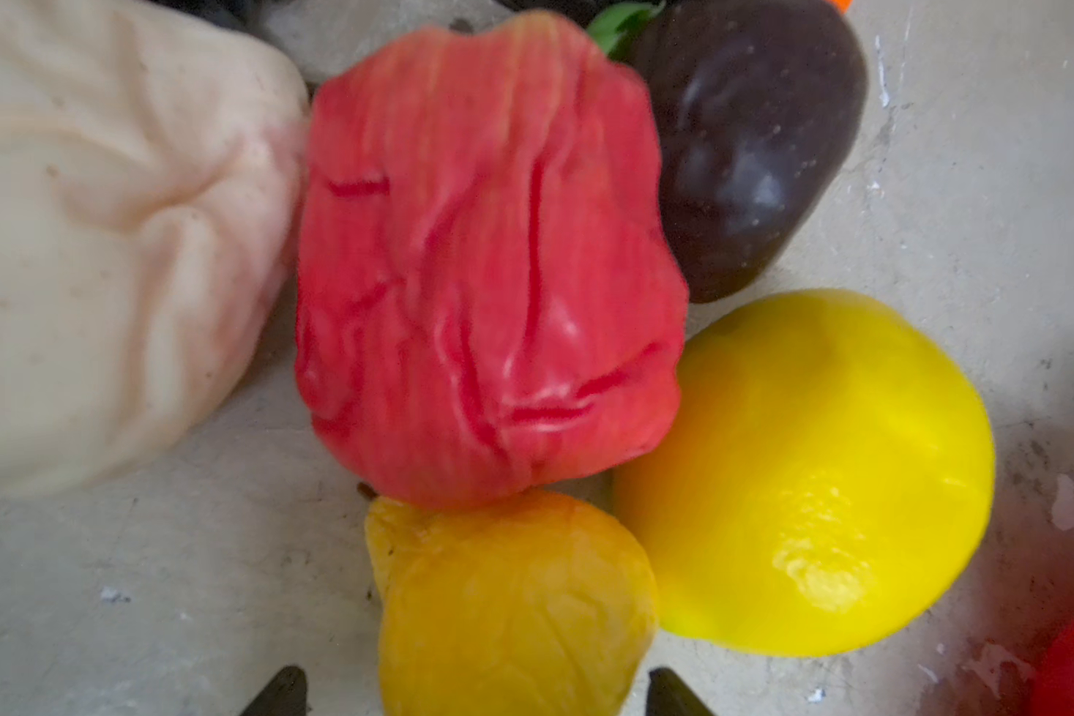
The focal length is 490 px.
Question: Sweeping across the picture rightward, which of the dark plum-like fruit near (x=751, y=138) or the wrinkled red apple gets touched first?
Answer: The wrinkled red apple

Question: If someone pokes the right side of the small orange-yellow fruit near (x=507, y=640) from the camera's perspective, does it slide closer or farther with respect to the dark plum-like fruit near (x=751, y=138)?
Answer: Farther

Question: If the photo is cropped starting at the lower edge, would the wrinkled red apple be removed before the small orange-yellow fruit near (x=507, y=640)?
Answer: No

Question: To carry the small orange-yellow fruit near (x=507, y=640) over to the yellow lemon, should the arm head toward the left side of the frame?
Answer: No

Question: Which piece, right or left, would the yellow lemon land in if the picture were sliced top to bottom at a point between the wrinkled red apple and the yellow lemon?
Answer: Right

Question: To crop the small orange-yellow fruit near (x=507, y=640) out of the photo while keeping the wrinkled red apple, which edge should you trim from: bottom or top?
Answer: Bottom

